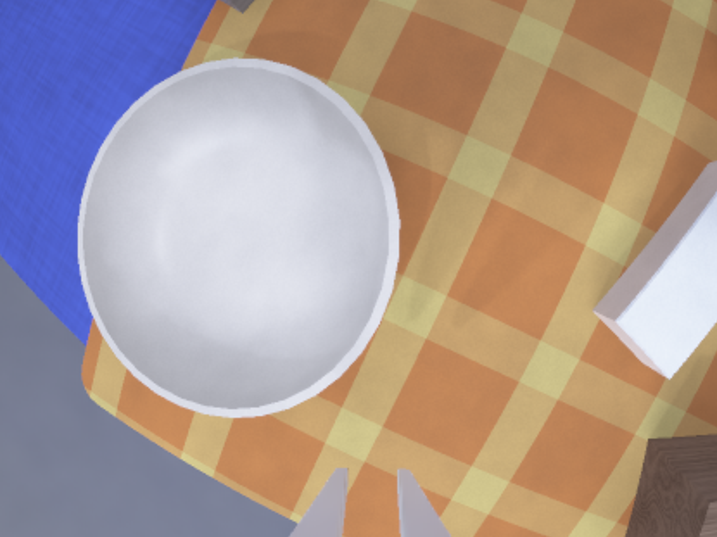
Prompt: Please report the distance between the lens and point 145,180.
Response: 16.3cm

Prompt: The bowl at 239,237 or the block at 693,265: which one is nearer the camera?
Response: The block

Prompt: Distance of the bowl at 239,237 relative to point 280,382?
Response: 5.4cm

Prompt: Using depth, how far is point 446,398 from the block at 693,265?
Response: 9.6cm

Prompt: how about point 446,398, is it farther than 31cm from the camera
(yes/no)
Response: No

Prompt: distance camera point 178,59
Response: 17.4cm

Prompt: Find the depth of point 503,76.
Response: 15.1cm

